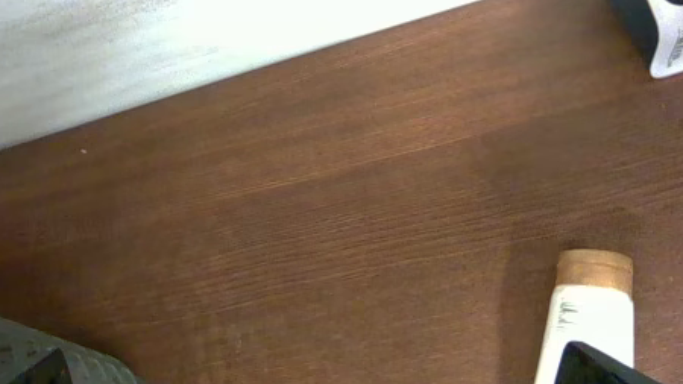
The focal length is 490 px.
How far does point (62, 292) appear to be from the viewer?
0.485 meters

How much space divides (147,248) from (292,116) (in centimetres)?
19.8

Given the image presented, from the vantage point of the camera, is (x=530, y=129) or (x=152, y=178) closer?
(x=530, y=129)

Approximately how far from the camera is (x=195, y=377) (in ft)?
1.389

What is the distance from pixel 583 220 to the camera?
0.407m

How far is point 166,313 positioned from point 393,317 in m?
0.212

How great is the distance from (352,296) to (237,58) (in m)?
0.282

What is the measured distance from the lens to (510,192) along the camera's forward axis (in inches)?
16.89

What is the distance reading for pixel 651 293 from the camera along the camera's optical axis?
14.80 inches

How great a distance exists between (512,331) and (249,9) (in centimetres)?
37.0

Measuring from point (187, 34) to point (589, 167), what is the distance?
0.390 m

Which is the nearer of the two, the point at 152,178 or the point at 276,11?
the point at 276,11

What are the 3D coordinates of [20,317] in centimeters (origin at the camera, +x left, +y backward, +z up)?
(32.9, -48.4, -12.9)

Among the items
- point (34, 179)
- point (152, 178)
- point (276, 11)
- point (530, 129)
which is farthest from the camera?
point (34, 179)

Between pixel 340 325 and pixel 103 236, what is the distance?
0.884ft

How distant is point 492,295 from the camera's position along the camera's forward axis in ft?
1.311

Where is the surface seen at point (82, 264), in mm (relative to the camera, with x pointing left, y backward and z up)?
(267, -493, -75)

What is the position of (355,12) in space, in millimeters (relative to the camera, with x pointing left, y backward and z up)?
(-14, -500, 180)

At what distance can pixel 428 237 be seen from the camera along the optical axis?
42.9 cm

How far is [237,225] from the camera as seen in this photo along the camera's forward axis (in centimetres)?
47.3

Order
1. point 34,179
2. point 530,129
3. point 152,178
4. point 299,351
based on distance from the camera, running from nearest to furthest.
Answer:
point 299,351
point 530,129
point 152,178
point 34,179

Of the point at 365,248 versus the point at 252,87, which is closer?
the point at 365,248

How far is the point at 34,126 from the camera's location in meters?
0.562
